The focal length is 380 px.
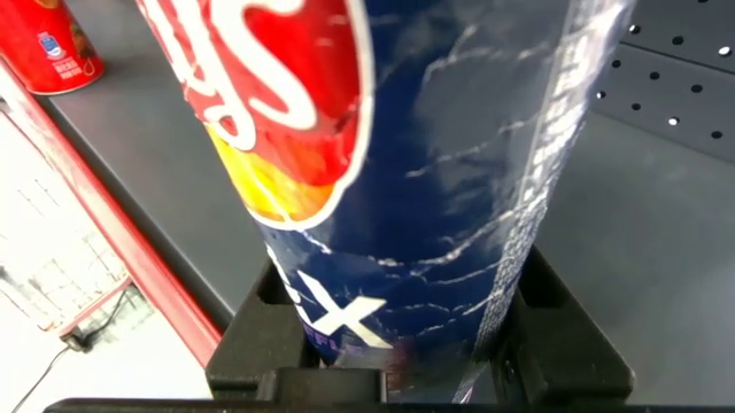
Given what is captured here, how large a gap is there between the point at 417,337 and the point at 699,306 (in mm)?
190

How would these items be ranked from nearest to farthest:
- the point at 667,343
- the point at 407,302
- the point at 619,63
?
the point at 407,302 < the point at 667,343 < the point at 619,63

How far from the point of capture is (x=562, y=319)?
0.080 meters

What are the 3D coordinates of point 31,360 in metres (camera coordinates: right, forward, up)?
(-1.015, 1.139, -0.462)

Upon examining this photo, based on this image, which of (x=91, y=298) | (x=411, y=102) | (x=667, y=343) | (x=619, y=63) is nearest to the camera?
(x=411, y=102)

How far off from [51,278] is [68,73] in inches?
47.55

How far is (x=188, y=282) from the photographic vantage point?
0.208 m

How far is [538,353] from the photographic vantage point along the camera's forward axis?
73 mm

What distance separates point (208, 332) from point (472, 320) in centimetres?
15.9

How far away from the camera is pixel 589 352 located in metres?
0.073

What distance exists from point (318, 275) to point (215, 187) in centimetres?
21.3

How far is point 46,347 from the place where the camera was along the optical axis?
1159 mm

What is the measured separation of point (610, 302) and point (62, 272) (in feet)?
5.003

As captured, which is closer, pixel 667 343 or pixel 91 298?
pixel 667 343

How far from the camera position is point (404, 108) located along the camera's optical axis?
1.60 inches

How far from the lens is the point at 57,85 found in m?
0.337

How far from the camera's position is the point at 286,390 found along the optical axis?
0.065 metres

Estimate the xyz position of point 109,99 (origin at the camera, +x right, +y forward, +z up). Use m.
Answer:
(-0.227, 0.330, 0.097)

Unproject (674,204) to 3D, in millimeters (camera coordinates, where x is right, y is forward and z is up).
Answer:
(187, 225, 3)

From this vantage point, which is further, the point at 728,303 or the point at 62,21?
the point at 62,21

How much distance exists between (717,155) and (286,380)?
0.319m

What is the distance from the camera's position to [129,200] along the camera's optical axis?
0.250 meters

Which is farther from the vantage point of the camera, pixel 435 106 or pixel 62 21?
pixel 62 21
